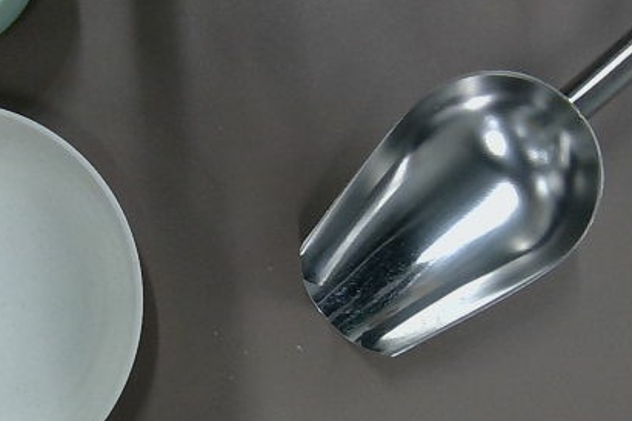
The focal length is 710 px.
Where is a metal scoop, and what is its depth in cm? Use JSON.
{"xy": [457, 217], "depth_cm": 33.3}
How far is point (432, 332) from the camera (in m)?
0.34
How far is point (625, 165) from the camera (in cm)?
35.2
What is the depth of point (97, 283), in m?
0.37
